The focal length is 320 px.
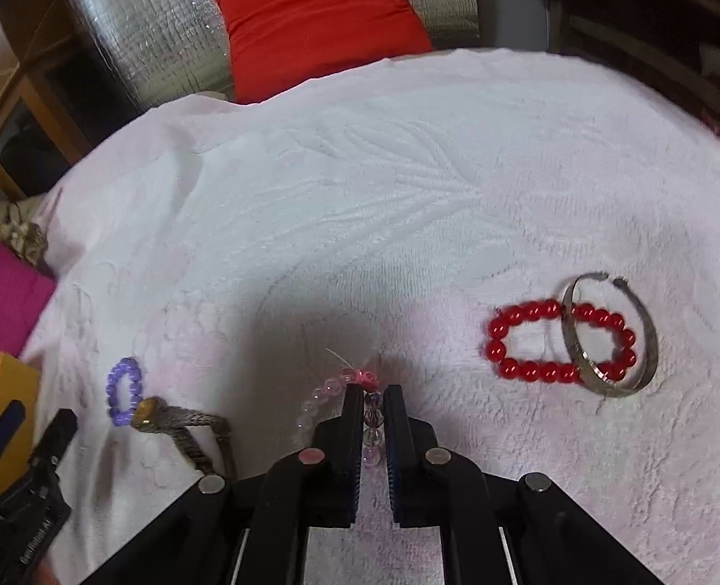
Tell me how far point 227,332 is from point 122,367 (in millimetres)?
100

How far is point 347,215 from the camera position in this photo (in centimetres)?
18.3

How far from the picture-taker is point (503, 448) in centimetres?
10.1

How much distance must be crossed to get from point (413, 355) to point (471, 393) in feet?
0.094

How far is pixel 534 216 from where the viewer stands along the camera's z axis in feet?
0.493

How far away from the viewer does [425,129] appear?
0.221 metres

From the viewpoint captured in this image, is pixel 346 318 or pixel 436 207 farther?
pixel 436 207

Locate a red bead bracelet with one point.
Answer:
[537,340]

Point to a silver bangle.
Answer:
(611, 337)

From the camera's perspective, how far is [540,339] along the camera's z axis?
117 mm

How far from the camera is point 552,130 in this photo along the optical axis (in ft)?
0.635

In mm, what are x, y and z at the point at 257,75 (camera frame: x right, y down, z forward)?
(-188, -397, 468)

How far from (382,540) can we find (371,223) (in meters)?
0.152

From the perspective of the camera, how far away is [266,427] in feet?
0.422

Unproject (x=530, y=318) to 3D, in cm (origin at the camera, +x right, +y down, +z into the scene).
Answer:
(7.0, 1.0, 11.9)

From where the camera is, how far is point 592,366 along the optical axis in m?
0.101

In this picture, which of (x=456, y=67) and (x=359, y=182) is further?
(x=456, y=67)

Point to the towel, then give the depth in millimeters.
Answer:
[363, 191], 193 millimeters

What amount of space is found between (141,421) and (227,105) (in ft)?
1.493

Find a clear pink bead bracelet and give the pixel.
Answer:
(329, 390)

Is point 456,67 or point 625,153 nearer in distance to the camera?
point 625,153

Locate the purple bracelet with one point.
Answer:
(124,393)
